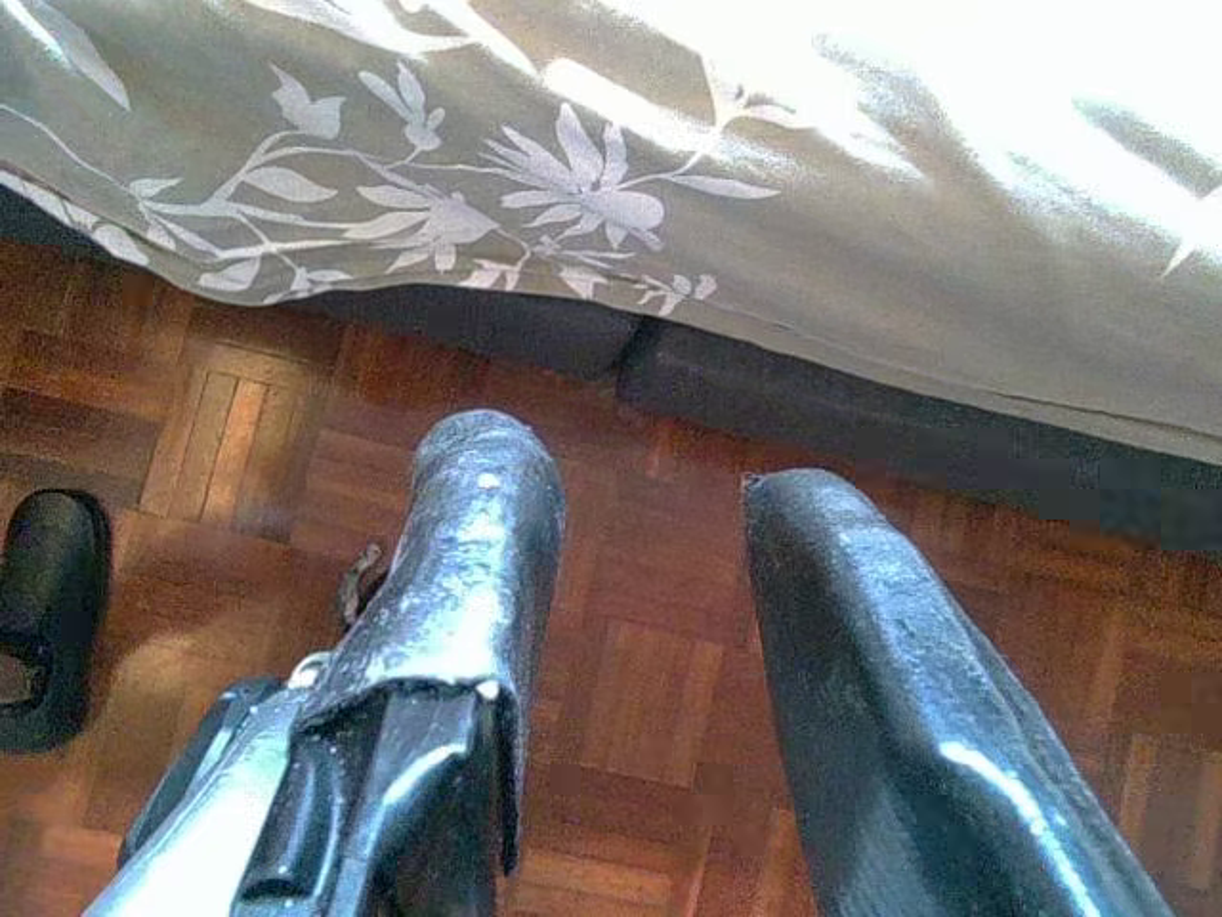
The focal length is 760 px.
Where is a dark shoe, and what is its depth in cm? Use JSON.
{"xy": [48, 612], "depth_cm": 63.2}
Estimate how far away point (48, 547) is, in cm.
63.4
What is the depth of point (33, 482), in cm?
64.7
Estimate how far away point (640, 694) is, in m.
0.74
